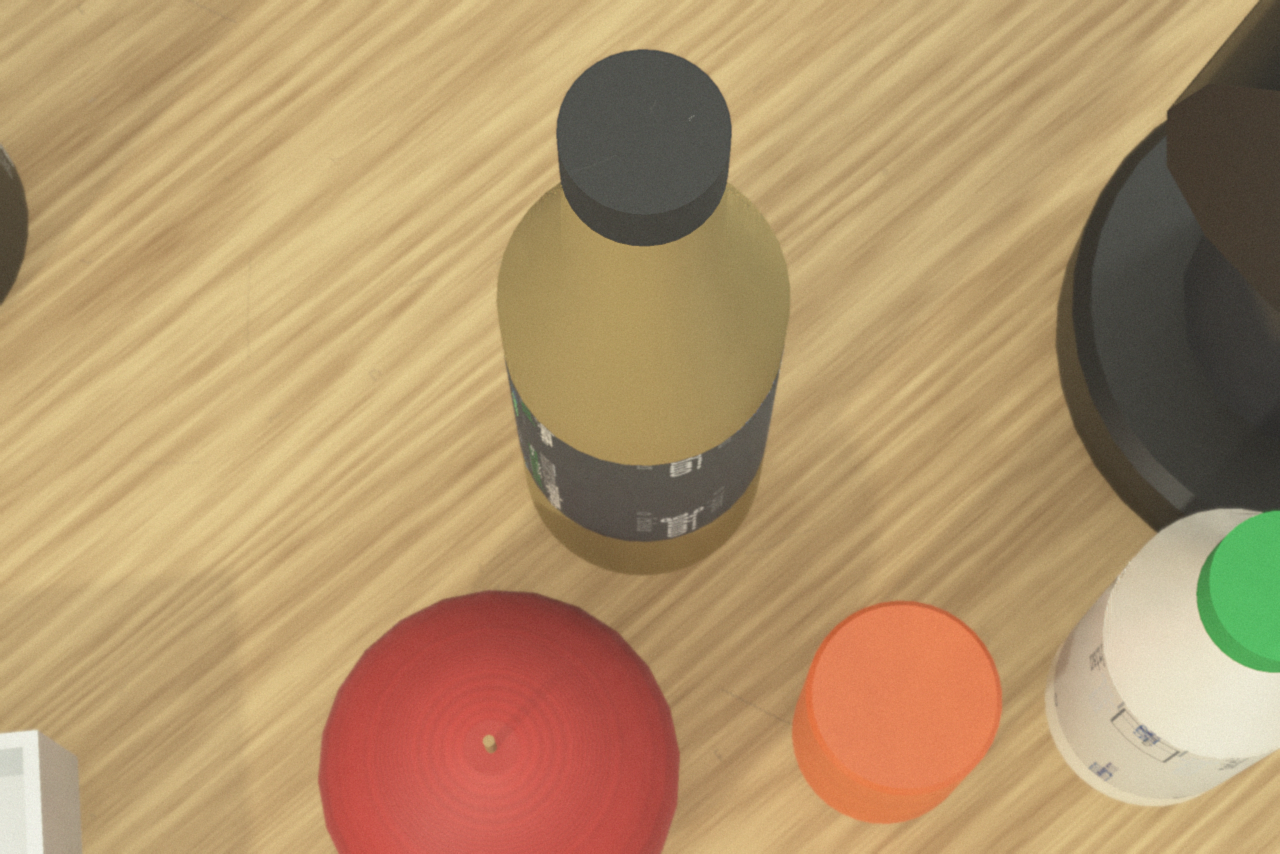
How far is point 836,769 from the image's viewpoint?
605mm

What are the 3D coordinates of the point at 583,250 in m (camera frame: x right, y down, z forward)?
(-0.010, -0.032, 0.487)

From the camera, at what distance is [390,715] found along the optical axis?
593mm

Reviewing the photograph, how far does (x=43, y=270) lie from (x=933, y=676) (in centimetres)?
25.6

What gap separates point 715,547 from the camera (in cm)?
67.0

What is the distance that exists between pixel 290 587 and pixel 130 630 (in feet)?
0.134

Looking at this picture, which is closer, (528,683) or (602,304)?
(602,304)

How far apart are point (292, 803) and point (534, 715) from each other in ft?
0.323

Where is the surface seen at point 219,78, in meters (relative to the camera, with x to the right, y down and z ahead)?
(-0.111, -0.092, 0.707)

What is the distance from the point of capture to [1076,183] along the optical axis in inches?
27.55

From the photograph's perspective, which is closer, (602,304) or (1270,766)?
(602,304)

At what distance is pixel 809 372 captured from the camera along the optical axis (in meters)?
0.687

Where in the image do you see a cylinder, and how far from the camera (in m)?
[895,711], 0.604 m

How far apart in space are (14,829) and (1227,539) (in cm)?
30.6

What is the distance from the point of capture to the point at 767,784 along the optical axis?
0.660m

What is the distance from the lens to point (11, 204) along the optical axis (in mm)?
671

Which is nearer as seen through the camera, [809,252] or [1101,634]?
[1101,634]

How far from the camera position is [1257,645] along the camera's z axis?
520mm
